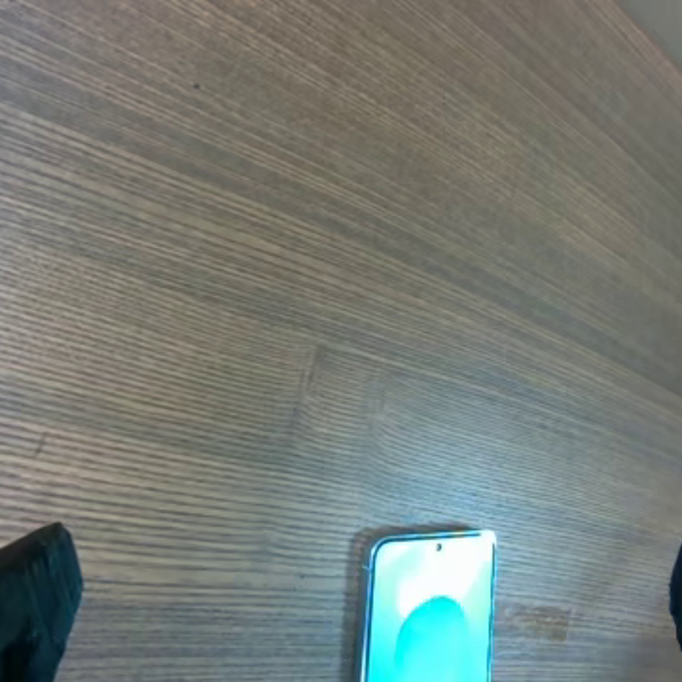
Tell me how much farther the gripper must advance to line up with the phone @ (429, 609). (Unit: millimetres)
113 millimetres

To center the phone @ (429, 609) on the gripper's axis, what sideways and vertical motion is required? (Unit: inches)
right 0.7 inches, then down 5.7 inches

